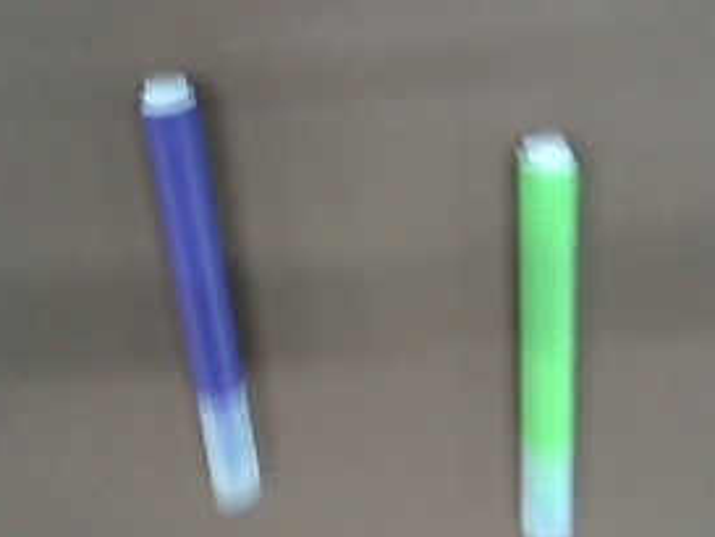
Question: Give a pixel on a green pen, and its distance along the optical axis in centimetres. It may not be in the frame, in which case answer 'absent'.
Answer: x=546, y=336, 30.6 centimeters

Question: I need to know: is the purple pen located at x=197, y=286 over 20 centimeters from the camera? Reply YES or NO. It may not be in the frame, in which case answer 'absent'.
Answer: YES

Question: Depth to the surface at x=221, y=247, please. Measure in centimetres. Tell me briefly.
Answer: Roughly 30.2 centimeters from the viewpoint.

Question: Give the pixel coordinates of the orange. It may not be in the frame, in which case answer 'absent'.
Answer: absent

